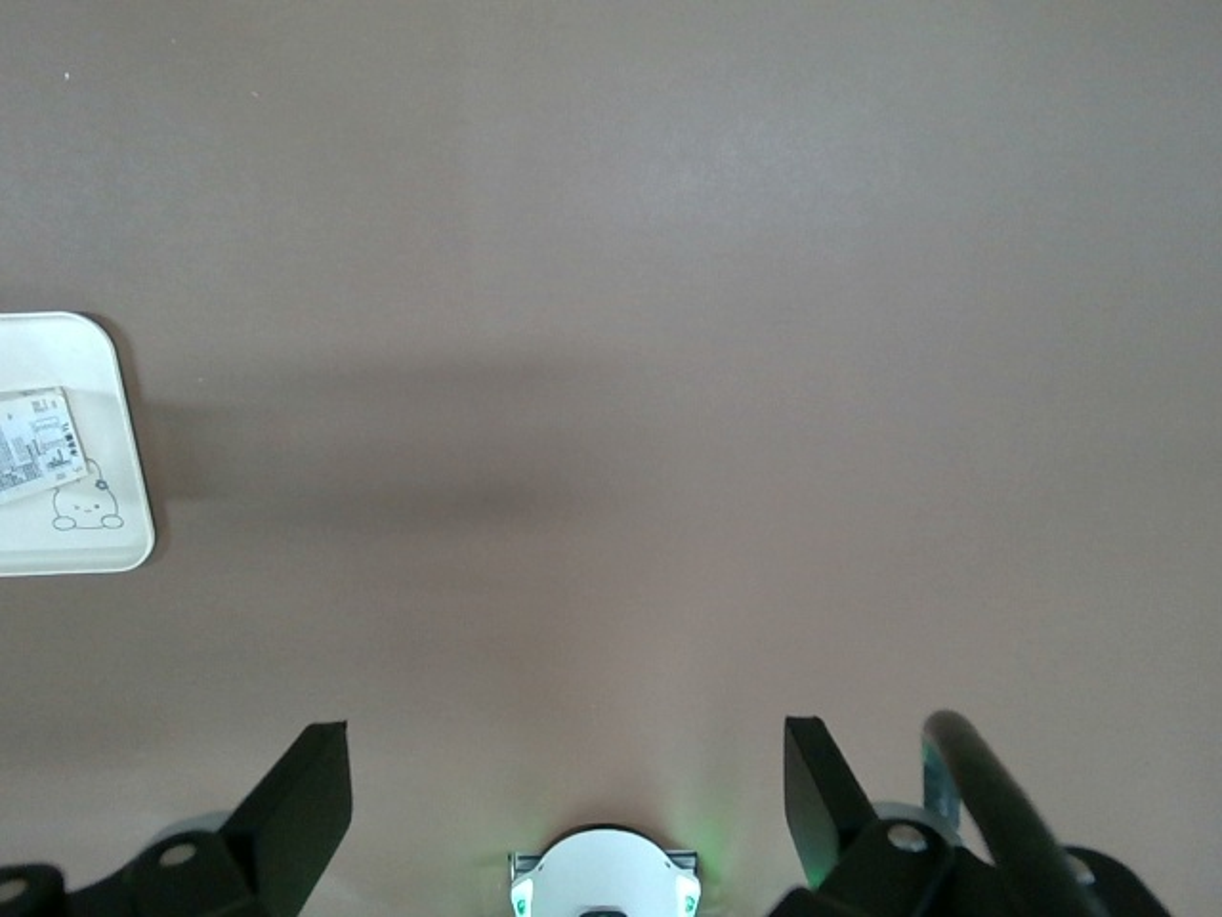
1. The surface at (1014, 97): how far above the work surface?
0.000 metres
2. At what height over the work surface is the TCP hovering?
0.449 metres
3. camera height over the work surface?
0.588 metres
